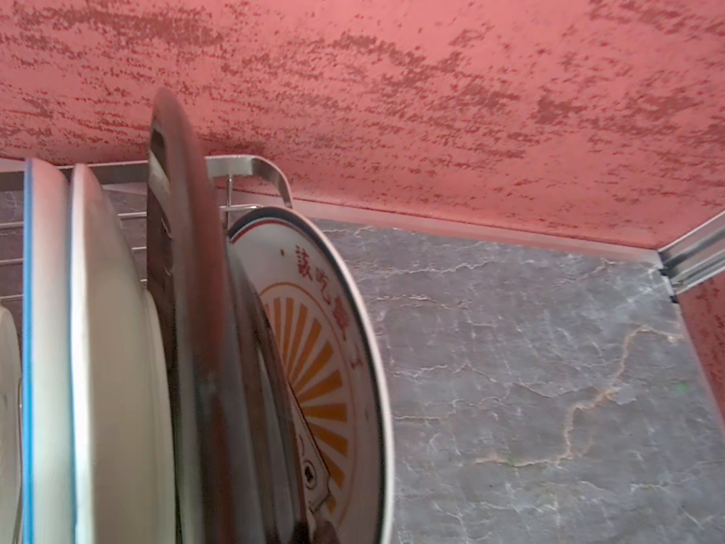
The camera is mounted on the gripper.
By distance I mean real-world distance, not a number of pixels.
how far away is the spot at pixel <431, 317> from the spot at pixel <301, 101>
7.5in

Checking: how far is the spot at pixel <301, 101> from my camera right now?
12.6in

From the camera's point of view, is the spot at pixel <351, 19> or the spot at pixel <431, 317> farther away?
the spot at pixel <431, 317>

